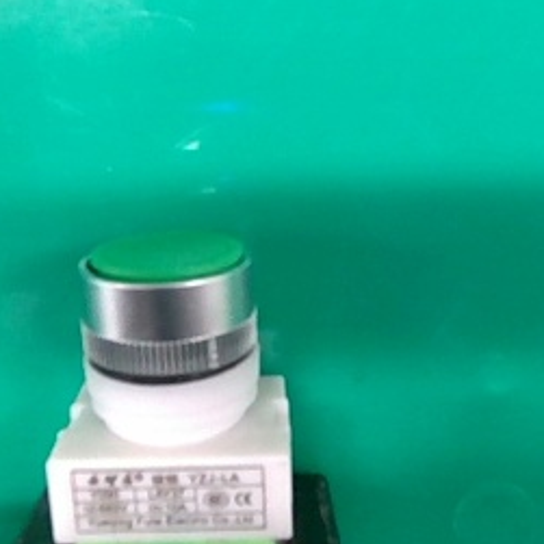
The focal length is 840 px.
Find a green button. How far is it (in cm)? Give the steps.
Location: (172, 254)
Edge pixels: (89, 263), (243, 251)
Apparent size = √((243 - 89)² + (263 - 251)²) = 154 px
True size ≈ 2.4 cm
Distance from the camera = focal length × true size / apparent size = 840 × 2.4 / 154 = 13.1 cm
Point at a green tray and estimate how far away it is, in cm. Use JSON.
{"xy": [523, 20], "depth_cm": 13.9}
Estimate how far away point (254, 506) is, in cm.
12.7
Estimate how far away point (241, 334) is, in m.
0.13
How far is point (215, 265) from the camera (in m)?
0.13
